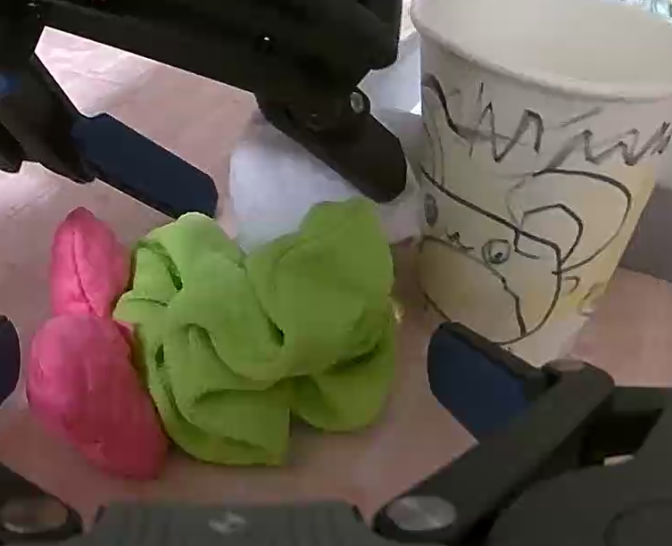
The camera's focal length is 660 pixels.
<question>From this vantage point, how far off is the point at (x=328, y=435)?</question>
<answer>approx. 0.160 m</answer>
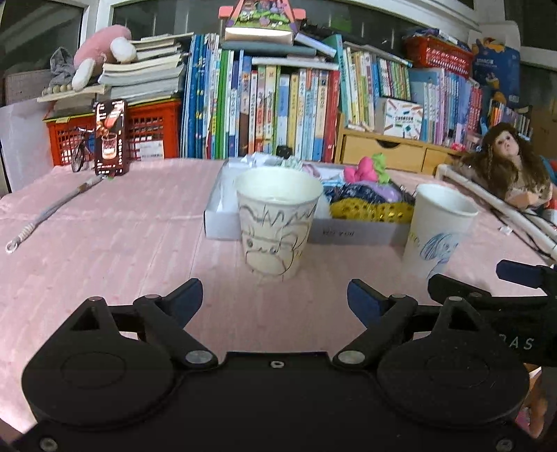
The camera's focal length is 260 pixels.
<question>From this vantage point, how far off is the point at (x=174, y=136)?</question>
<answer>approx. 0.507 m</answer>
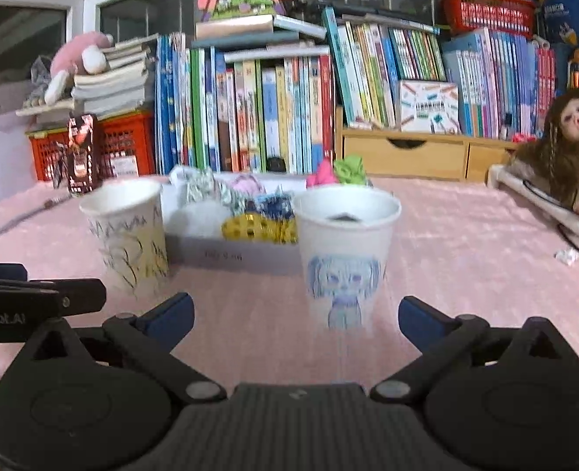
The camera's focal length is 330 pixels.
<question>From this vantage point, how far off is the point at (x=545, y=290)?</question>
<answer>approx. 0.235 m</answer>
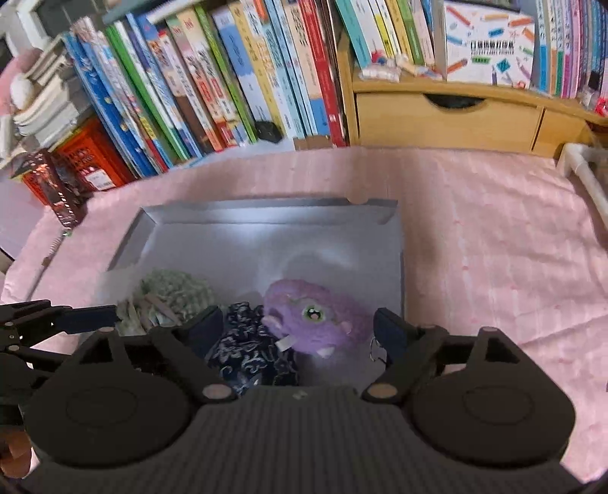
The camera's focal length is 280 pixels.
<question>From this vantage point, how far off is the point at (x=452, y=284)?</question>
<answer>approx. 0.210 m</answer>
